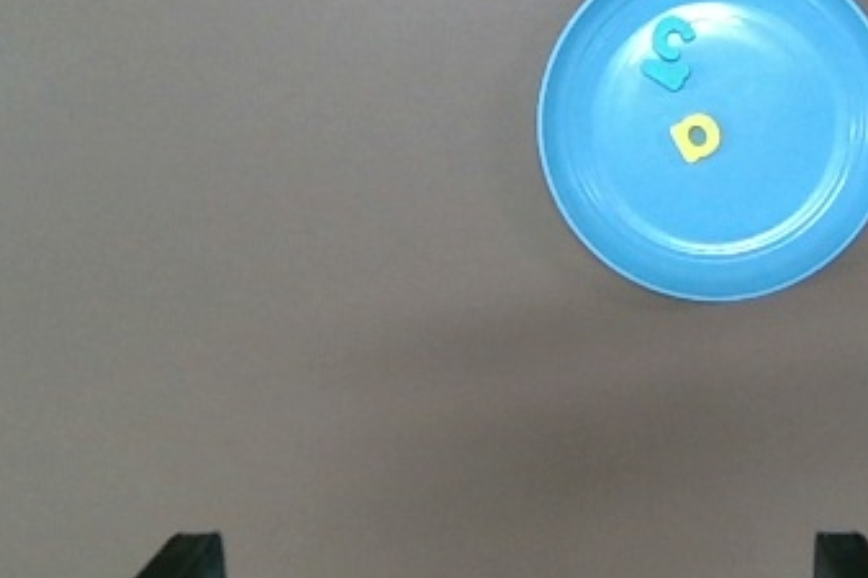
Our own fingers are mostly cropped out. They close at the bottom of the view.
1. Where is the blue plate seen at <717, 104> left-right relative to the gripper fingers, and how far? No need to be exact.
8 cm right.
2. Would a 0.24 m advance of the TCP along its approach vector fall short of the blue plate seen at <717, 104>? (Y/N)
Y.
